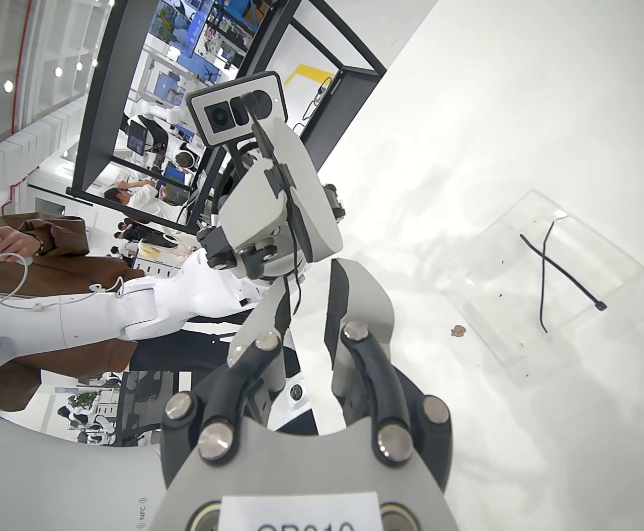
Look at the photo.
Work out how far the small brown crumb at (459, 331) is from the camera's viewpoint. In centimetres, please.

About 23.2 centimetres.

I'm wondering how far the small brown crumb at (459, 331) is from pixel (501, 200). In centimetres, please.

About 13.4 centimetres.

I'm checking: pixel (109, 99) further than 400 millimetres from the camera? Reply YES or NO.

YES.

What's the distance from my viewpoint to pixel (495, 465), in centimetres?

About 18.1 centimetres.

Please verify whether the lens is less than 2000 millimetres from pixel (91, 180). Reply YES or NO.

YES.

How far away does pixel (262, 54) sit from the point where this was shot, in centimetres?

About 59.7 centimetres.

